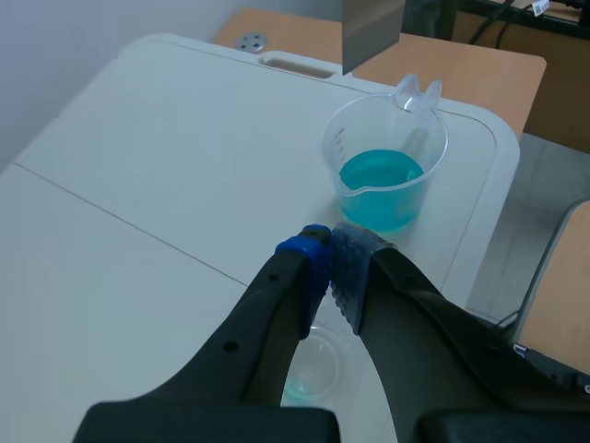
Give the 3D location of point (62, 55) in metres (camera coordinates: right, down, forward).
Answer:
(-0.394, -0.289, 0.599)

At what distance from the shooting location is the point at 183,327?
320mm

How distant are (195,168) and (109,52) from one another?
0.441 meters

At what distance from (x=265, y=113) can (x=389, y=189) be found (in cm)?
21.7

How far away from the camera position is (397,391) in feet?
0.291

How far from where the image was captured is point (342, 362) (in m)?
0.283

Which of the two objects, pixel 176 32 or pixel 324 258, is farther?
pixel 176 32

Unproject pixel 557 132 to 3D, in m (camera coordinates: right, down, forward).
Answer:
(0.679, -0.252, 0.939)

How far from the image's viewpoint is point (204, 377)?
6.2 centimetres

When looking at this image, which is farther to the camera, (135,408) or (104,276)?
(104,276)

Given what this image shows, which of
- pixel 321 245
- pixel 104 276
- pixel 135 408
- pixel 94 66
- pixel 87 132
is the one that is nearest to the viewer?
pixel 135 408

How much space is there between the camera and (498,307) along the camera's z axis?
2.856 ft

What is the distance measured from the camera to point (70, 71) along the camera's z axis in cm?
61.9

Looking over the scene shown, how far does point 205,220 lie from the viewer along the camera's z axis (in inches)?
14.54

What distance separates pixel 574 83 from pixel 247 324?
102.8 cm

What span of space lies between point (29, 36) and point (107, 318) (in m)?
0.493

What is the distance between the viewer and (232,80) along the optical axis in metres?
0.461

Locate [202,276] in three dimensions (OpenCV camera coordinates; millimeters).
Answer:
(-90, 45, 340)

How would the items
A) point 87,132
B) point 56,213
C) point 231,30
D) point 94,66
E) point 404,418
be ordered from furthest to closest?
point 231,30 → point 94,66 → point 87,132 → point 56,213 → point 404,418

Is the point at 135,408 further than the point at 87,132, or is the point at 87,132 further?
the point at 87,132

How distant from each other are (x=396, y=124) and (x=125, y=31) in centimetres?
62.8

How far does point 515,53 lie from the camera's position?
744 millimetres

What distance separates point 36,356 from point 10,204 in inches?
8.05
